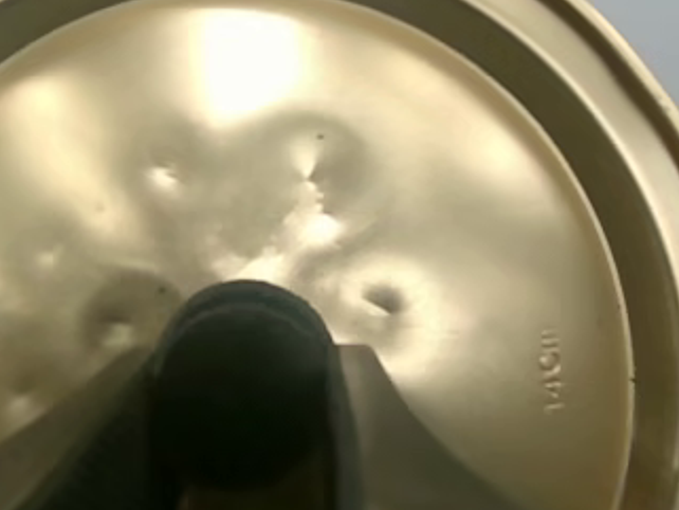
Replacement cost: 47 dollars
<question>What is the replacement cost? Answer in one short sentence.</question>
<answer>The replacement cost is 47 dollars.</answer>
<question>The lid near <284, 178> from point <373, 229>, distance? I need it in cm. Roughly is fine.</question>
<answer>2 cm</answer>
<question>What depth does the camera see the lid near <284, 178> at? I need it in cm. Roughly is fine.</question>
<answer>15 cm</answer>
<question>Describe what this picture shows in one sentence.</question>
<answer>A close-up of a shiny, gold-toned round metal surface with several dents and raised lettering, with a dark rounded object in front of it.</answer>
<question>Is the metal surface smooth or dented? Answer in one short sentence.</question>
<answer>The metal surface is dented in several places.</answer>
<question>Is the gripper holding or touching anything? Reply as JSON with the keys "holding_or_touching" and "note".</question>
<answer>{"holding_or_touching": "unclear", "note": "A dark rounded object is at the bottom of the view by the gripper, but contact can't be confirmed."}</answer>
